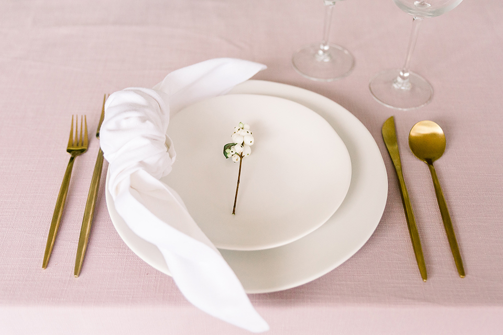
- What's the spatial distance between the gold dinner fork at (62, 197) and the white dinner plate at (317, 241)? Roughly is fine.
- 253 mm
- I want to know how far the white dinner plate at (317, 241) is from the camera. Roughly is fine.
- 553 mm
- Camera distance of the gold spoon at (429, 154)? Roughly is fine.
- 650 mm
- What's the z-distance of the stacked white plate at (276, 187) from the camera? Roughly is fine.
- 601 mm
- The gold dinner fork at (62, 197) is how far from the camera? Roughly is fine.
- 604 mm
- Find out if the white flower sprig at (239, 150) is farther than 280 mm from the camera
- yes
